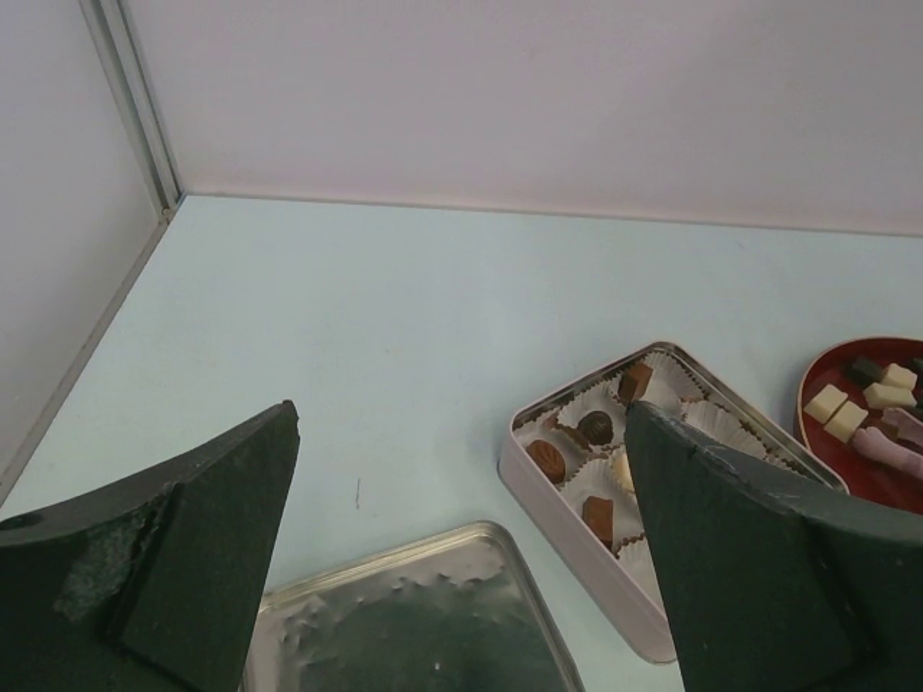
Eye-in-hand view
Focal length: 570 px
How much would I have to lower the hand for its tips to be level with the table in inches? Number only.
10.1
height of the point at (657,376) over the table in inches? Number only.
1.2
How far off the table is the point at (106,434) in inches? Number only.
0.0
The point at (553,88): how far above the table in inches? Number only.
5.8
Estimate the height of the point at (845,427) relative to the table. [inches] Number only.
0.7
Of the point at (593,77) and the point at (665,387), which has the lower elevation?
point at (665,387)
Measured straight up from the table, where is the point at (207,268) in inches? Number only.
0.0
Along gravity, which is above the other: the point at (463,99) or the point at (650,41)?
point at (650,41)
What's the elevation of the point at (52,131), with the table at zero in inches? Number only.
5.1
